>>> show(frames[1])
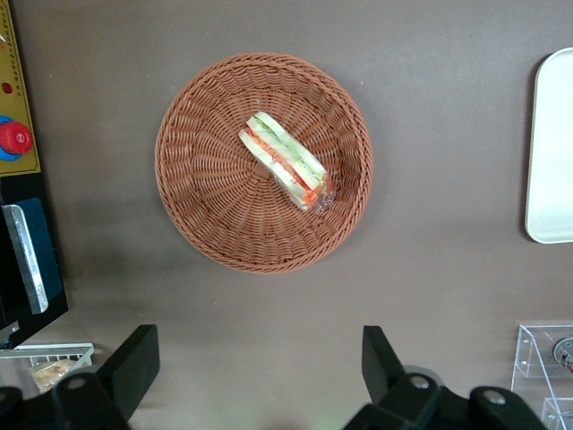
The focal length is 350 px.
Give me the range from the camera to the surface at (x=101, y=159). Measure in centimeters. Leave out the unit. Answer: 52.6
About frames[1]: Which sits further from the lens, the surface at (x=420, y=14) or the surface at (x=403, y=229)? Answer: surface at (x=403, y=229)
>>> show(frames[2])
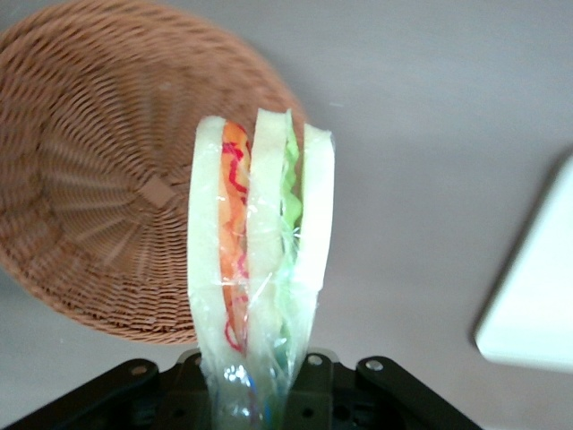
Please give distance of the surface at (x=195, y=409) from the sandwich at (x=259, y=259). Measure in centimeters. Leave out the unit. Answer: 4.2
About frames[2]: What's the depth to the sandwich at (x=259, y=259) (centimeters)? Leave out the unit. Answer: 10.0
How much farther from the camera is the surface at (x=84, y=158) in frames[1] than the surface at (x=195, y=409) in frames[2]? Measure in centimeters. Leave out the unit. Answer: 44.0
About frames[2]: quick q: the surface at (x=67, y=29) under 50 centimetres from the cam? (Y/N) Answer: Y
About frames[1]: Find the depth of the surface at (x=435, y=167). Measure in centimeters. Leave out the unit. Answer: 50.0
